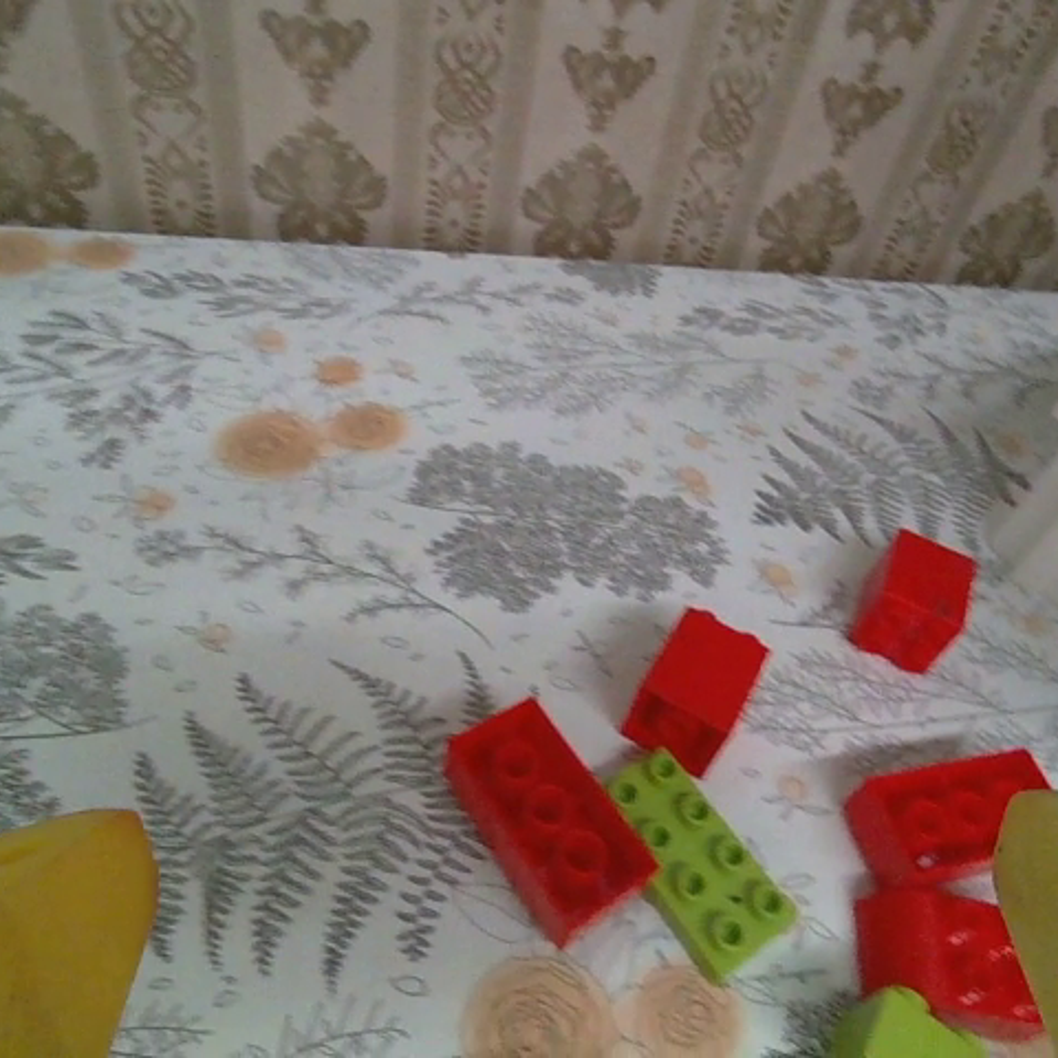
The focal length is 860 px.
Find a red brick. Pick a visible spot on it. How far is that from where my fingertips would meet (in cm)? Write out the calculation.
Where the fingertips would meet: pixel (572, 844), depth ≈ 9.4 cm
Red brick: pixel (549, 823), depth ≈ 24.5 cm
Forward = object depth − fingertip depth = 24.5 − 9.4 = 15.1 cm
Right of the fingertips ≈ -0.4 cm
Down from the fingertips ≈ 4.9 cm
Straight-line distance = √(forward² + right² + down²) = √(15.1² + (-0.4)² + 4.9²) = 15.9 cm
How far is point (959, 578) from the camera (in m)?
0.320
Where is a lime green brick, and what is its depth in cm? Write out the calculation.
Position in the image: (704, 867)
Edges: (618, 774), (760, 951)
Size in the image = √((760 − 618)² + (951 − 774)²) = 227 px
True size ≈ 6.2 cm
Depth = focal length × true size / size in the image = 860 × 6.2 / 227 = 23.5 cm
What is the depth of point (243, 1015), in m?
0.216
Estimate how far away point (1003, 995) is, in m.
0.232
